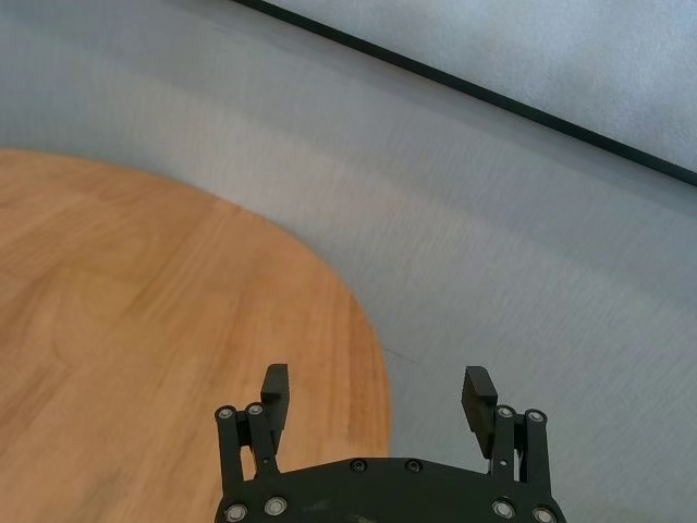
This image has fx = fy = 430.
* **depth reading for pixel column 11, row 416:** 0.251 m
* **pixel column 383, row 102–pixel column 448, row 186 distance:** 0.123 m
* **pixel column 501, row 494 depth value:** 0.103 m
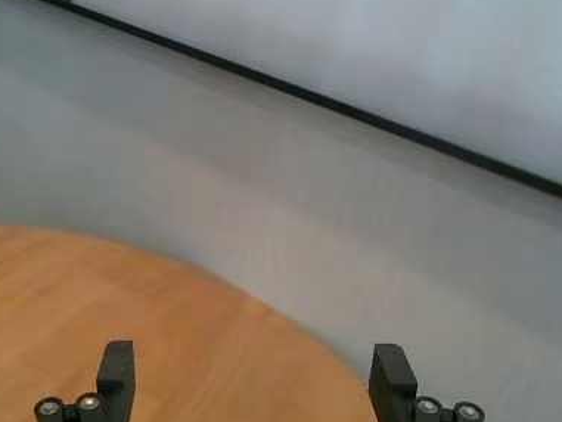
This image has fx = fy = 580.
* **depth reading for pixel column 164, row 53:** 0.699 m
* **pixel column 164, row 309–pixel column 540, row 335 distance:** 0.360 m
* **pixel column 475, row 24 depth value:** 0.522 m
